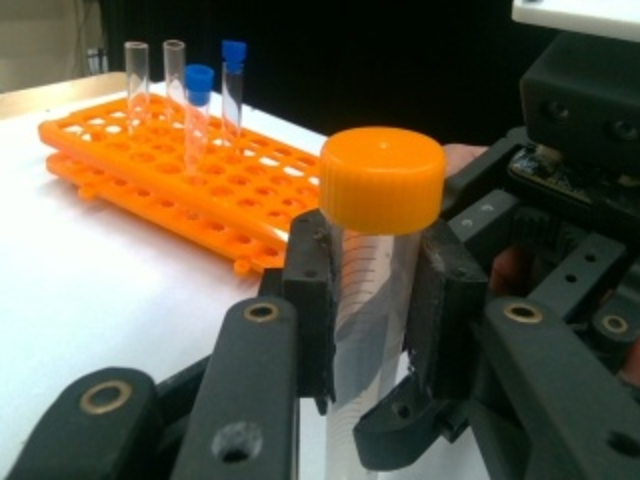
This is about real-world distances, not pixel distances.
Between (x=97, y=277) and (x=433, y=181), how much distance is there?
260mm

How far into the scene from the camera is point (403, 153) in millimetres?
76

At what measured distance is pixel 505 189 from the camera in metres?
0.15

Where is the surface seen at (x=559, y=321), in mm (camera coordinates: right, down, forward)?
(38, 13, 69)

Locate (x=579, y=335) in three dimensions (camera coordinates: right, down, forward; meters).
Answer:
(0.065, 0.024, 0.108)

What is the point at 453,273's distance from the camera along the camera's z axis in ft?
0.25

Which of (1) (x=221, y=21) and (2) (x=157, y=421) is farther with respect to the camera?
(1) (x=221, y=21)

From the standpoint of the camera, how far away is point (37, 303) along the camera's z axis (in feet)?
0.82

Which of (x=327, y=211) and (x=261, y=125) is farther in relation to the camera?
(x=261, y=125)

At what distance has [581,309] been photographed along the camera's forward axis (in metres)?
0.11

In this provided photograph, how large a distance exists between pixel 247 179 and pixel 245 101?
3.496 feet

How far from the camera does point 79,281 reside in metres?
0.27

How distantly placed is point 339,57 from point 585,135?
3.483ft

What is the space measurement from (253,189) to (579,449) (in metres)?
0.28

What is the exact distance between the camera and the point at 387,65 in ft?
3.43

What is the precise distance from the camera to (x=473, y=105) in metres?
0.99

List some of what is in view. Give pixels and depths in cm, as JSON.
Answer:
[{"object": "tube", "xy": [369, 301], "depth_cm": 8.4}]

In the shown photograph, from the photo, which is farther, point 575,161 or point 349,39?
point 349,39
